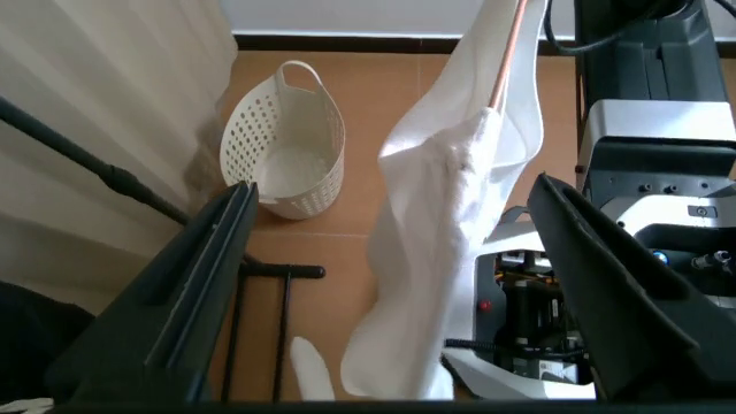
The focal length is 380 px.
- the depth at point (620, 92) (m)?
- ~0.457 metres
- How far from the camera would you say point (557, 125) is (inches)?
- ~53.6 inches
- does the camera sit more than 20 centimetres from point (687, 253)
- yes
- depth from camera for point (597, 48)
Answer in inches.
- ~18.9 inches
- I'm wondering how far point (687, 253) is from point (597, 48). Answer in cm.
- ~27.3 centimetres
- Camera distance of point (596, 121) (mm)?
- ~443 millimetres
